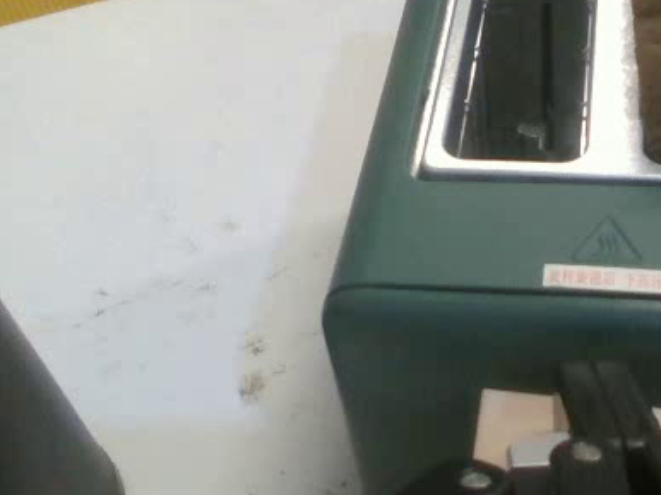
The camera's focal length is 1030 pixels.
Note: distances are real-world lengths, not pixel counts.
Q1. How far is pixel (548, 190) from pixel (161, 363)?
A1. around 235 millimeters

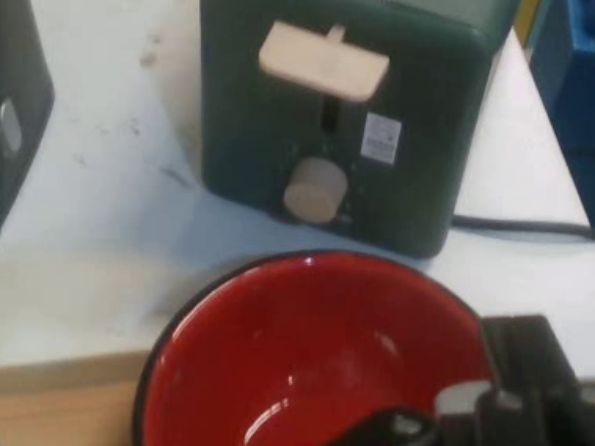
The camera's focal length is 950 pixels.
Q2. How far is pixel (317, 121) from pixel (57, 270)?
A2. around 152 millimeters

